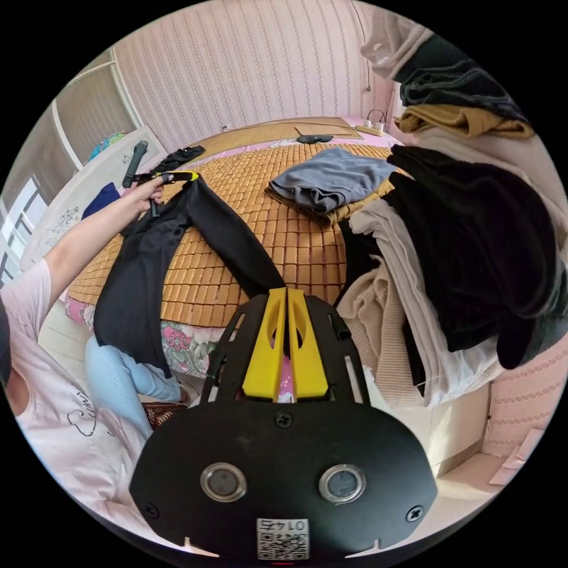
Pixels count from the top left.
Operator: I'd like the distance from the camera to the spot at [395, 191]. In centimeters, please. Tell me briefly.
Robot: The estimated depth of the spot at [395, 191] from the camera is 15.3cm.
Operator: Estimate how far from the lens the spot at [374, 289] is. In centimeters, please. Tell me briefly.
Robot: The distance between the lens and the spot at [374, 289] is 14.3cm.
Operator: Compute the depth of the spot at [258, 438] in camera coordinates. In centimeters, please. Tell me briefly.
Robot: In camera coordinates, the spot at [258, 438] has a depth of 3.8cm.
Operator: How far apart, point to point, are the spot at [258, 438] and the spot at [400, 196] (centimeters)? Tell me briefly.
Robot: Between the spot at [258, 438] and the spot at [400, 196], the distance is 22.1cm.
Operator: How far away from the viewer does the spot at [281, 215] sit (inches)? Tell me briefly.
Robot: The spot at [281, 215] has a depth from the camera of 12.9in.
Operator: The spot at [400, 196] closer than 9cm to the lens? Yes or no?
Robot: no
